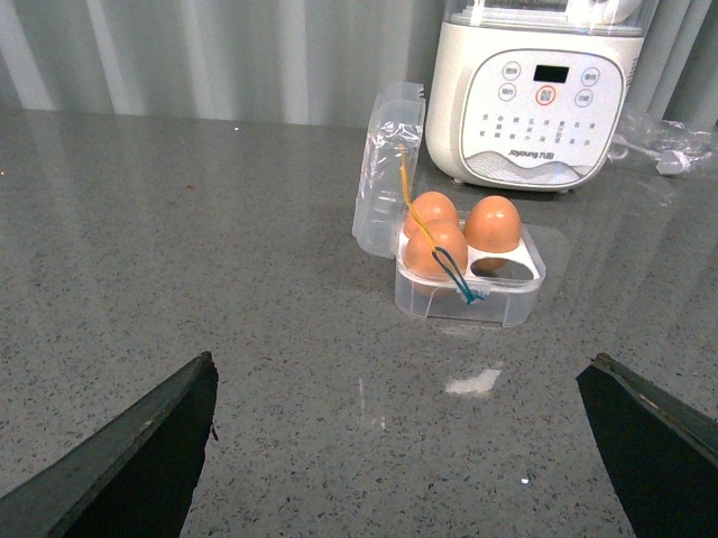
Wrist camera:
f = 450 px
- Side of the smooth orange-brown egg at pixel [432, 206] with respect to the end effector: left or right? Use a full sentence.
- Relative to my fingers, the smooth orange-brown egg at pixel [432, 206] is on my right.
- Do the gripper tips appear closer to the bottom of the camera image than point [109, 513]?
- No.
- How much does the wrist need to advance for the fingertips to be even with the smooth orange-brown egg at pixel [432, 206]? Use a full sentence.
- The forward offset of the smooth orange-brown egg at pixel [432, 206] from the gripper's fingertips along the gripper's pointing direction is 0.225 m.
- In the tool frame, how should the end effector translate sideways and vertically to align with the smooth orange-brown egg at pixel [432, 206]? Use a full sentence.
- The alignment correction needed for the smooth orange-brown egg at pixel [432, 206] in the tool frame is 0.044 m to the right and 0.048 m down.
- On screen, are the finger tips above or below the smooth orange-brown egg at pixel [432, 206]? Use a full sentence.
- In the shot, the finger tips are below the smooth orange-brown egg at pixel [432, 206].
